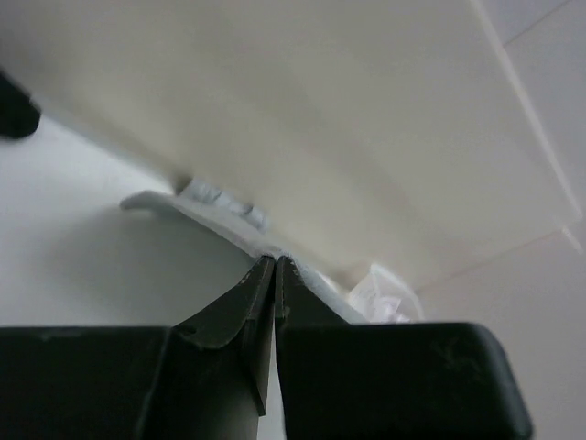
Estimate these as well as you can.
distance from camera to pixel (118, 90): 545 millimeters.
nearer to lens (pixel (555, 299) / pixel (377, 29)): Pixel (377, 29).
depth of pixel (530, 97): 584 millimeters.
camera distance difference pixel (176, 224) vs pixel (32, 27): 142 millimeters.
